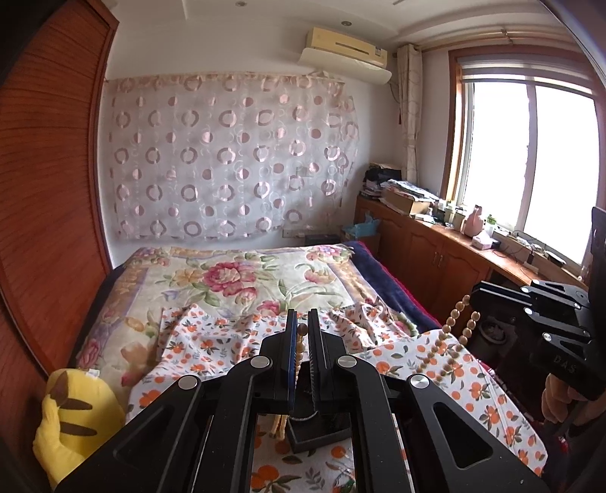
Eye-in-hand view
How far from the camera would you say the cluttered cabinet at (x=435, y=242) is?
5 feet.
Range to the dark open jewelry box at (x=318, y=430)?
1 foot.
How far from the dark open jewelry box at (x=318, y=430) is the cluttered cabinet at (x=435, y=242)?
5 feet.
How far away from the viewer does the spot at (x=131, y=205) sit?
5 feet.
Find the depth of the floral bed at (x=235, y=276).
4 feet.
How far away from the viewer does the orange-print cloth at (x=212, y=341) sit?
2 feet.
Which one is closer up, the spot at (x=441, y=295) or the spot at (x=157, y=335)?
The spot at (x=157, y=335).
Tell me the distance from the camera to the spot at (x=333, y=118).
6 feet.
